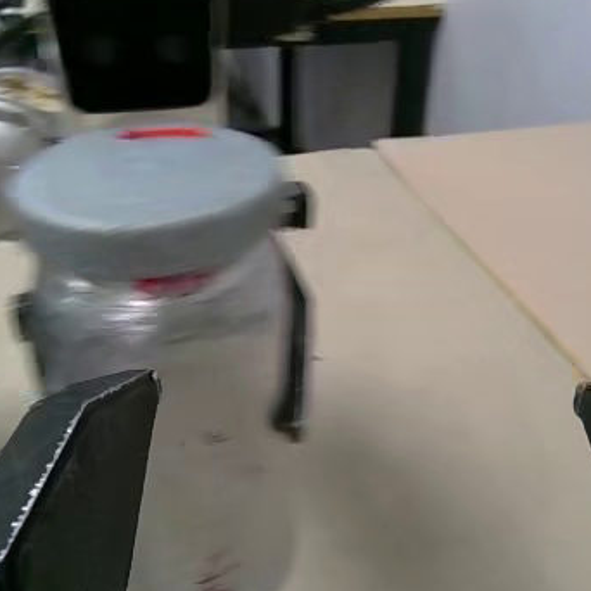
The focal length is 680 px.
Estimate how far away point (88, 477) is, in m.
0.073
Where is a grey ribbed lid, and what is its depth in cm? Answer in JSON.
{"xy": [147, 201], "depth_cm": 12.2}
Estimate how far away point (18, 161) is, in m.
0.248
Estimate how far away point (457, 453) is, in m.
0.352
